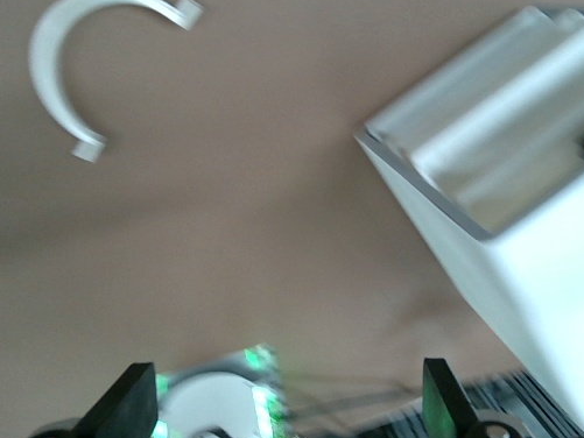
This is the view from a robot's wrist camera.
Q: Looking down from my wrist, is the white curved strip seen at <51, 30> off to my left? Reply YES or NO.
A: YES.
Q: The white curved strip seen at <51, 30> - up or down from the gripper's centerline in the wrist image?
A: Up.
Q: How far does the hand need to go straight ahead to be even with the white curved strip seen at <51, 30> in mm? Roughly is fine. Write numbers in words.
A: Two hundred seventy-nine millimetres.
